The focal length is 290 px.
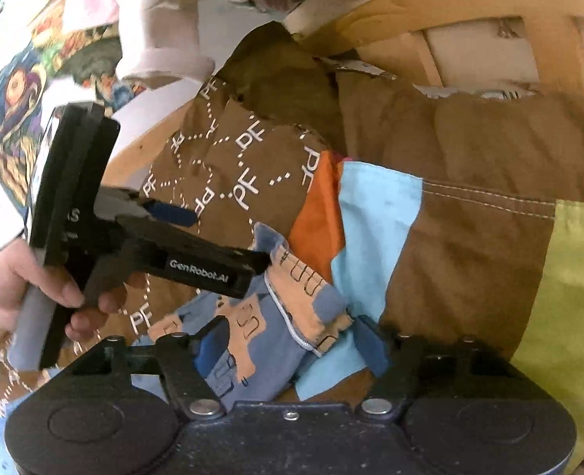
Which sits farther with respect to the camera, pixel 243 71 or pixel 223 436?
pixel 243 71

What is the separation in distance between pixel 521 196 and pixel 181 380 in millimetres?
118

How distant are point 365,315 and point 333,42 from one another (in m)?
0.412

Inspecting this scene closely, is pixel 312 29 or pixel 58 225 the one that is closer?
pixel 58 225

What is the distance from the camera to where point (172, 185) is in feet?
1.454

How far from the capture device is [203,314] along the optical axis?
24.7 centimetres

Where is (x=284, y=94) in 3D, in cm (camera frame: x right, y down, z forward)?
(-0.9, -17.4, 32.4)

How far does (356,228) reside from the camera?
6.02 inches

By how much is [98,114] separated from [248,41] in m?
0.369

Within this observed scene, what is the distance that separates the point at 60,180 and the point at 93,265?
0.234ft

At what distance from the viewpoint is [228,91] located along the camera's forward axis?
0.387 meters

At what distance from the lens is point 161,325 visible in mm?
260

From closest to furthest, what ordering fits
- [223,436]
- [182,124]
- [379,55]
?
[223,436]
[379,55]
[182,124]

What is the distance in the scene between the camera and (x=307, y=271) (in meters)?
0.172

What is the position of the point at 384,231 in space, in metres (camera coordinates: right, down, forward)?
(0.044, -0.003, 0.133)

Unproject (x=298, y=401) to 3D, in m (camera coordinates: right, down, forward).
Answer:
(0.003, 0.085, 0.135)

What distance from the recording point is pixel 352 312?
147 mm

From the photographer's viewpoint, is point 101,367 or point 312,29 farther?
point 312,29

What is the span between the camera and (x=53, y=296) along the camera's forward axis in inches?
4.89

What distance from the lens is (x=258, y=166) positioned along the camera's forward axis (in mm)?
261

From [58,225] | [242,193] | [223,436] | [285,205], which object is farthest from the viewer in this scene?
[242,193]

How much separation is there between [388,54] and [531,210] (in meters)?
0.322

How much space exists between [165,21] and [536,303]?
379 millimetres
